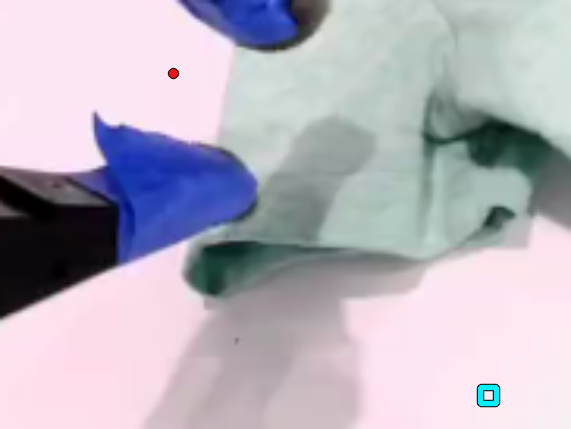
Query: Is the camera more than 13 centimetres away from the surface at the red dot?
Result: yes
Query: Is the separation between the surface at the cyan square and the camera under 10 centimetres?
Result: no
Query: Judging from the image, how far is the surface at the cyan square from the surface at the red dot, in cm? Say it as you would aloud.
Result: seventeen centimetres
